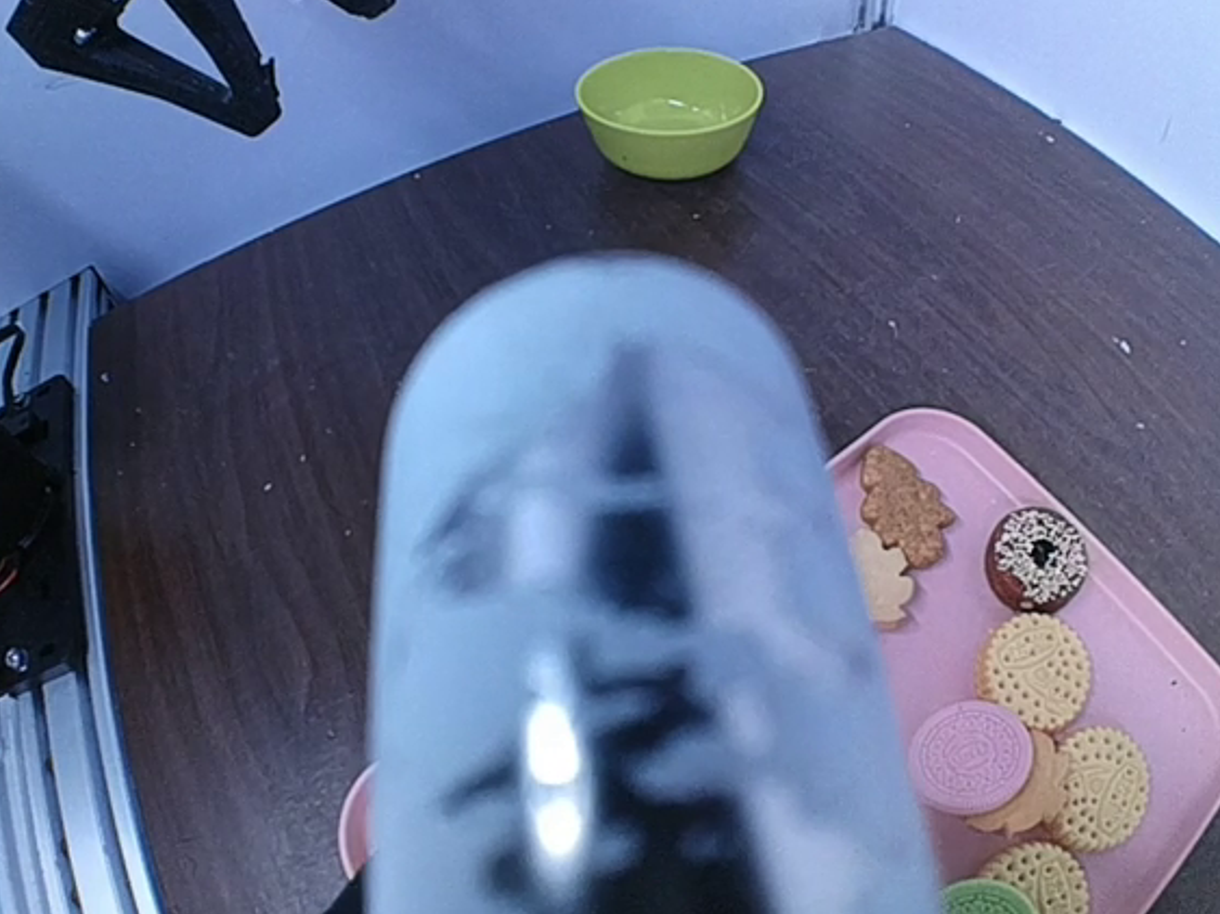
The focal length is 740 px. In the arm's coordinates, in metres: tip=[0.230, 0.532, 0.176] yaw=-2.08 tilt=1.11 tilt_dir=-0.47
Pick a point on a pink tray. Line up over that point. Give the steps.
Pink tray: at (1164, 691)
Going straight down, the gripper lands at: (635, 872)
Gap right in the image ≈ 0.219 m
Gap up in the image ≈ 0.032 m
Image right, in the arm's axes = (cos(yaw), sin(yaw)) = (cos(-2.08), sin(-2.08)) = (-0.487, -0.873)
Image up, in the arm's axes = (-sin(yaw), cos(yaw)) = (0.873, -0.487)
Move = gap right × image right + gap up × image up = 0.219 × (-0.487, -0.873) + 0.032 × (0.873, -0.487) = (-0.079, -0.207) m
Goal = tip + move = (0.230, 0.532) + (-0.079, -0.207) = (0.151, 0.325) m
Distance to move = √((-0.079)² + (-0.207)²) = 0.222 m
Lined up already (within 0.02 m)? 0.222 ≥ 0.02, so no
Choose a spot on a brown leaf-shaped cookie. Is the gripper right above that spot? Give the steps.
Brown leaf-shaped cookie: at (904, 507)
Going straight down, the gripper lands at: (635, 872)
Gap right in the image ≈ 0.115 m
Gap up in the image ≈ 0.127 m
Image right, in the arm's axes = (cos(yaw), sin(yaw)) = (cos(-2.08), sin(-2.08)) = (-0.487, -0.873)
Image up, in the arm's axes = (-sin(yaw), cos(yaw)) = (0.873, -0.487)
Move = gap right × image right + gap up × image up = 0.115 × (-0.487, -0.873) + 0.127 × (0.873, -0.487) = (0.055, -0.162) m
Goal = tip + move = (0.230, 0.532) + (0.055, -0.162) = (0.285, 0.370) m
Distance to move = √(0.055² + (-0.162)²) = 0.171 m
Lined up (within 0.02 m)? 0.171 ≥ 0.02, so no
